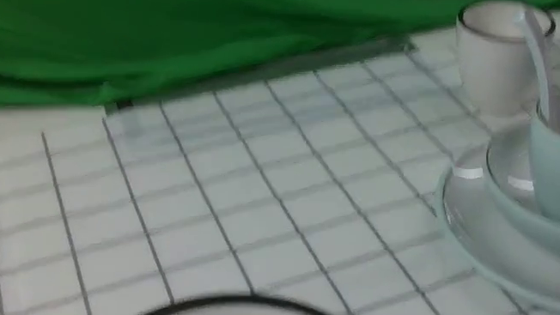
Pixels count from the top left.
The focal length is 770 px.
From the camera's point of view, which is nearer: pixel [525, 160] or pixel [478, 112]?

pixel [525, 160]

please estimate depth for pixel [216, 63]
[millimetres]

729

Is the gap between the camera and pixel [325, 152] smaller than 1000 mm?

yes

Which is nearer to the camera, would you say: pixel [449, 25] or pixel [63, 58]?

pixel [63, 58]

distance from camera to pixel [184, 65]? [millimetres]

724

